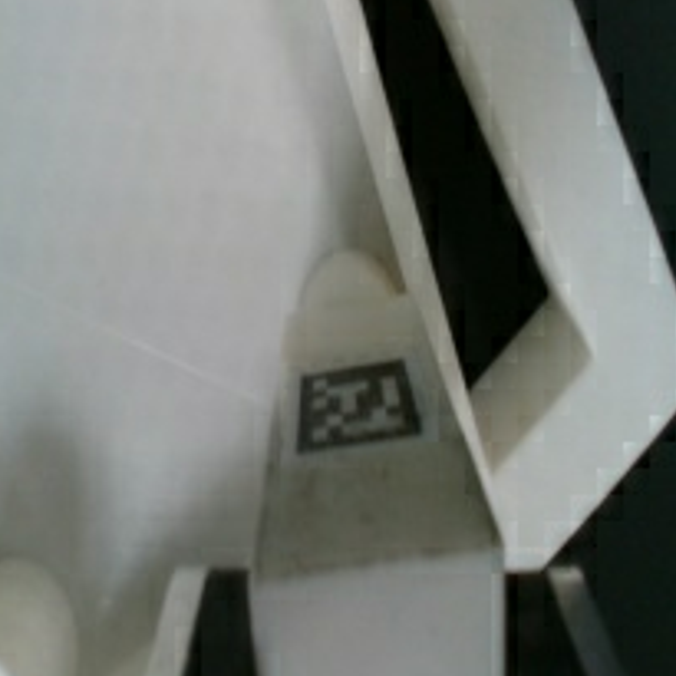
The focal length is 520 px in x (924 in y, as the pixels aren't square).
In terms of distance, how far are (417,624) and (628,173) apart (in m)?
0.085

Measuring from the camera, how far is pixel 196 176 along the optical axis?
0.122 meters

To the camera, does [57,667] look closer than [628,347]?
No

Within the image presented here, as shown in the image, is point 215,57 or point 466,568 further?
point 215,57

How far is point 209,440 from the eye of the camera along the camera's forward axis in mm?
134

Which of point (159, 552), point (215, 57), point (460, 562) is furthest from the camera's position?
point (159, 552)

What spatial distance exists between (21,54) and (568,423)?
144mm

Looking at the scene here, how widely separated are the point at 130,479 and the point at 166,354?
2.3 cm

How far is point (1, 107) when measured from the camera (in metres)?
0.128

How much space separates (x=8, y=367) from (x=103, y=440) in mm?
25

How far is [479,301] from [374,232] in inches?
1.52

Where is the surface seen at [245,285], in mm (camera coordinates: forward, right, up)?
(126, -22, 7)

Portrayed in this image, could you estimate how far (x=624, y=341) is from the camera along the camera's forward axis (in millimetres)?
123

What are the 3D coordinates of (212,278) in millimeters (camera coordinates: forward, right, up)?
(126, -30, 8)

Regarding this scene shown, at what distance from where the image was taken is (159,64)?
0.119 m

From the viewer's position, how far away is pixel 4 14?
0.438 ft

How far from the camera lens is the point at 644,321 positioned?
0.122 metres

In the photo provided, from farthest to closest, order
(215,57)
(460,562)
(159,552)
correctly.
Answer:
(159,552), (215,57), (460,562)

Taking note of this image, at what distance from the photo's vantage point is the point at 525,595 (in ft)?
0.262

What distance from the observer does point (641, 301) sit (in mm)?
121

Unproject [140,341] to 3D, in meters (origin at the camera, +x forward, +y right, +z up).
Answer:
(0.130, -0.049, 0.000)

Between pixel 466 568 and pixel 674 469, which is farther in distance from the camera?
pixel 674 469
